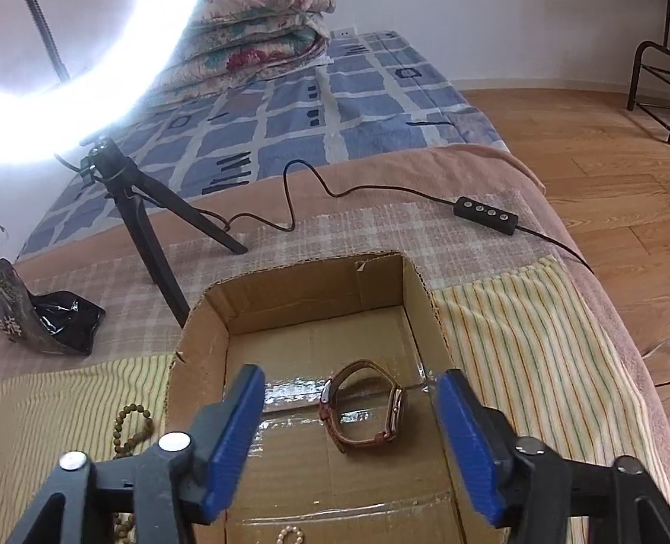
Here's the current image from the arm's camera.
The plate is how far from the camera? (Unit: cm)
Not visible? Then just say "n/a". n/a
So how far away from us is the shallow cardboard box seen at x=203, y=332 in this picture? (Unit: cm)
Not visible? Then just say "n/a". The camera is 27.0cm from the shallow cardboard box seen at x=203, y=332.
